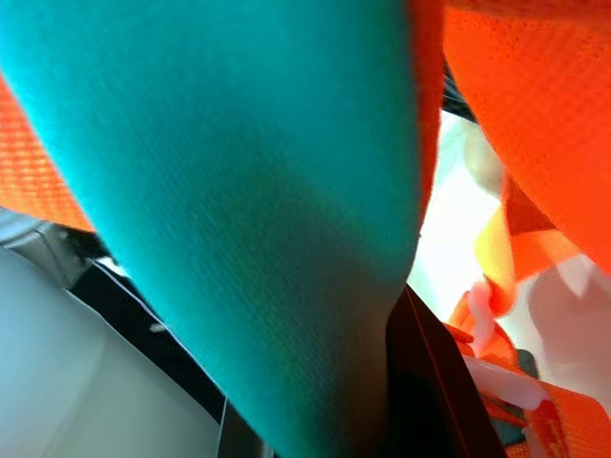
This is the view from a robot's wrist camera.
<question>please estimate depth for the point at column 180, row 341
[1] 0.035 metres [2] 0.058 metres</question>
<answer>2</answer>
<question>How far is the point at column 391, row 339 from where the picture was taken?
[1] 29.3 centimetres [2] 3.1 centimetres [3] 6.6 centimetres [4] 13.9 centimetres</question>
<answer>3</answer>
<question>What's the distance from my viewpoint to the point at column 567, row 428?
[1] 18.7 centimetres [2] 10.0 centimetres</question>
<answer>2</answer>
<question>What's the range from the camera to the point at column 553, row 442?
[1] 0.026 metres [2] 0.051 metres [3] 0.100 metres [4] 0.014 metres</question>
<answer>3</answer>
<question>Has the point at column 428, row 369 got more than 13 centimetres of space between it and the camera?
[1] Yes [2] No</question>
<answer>2</answer>
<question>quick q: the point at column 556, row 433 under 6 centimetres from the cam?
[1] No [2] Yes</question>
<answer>1</answer>
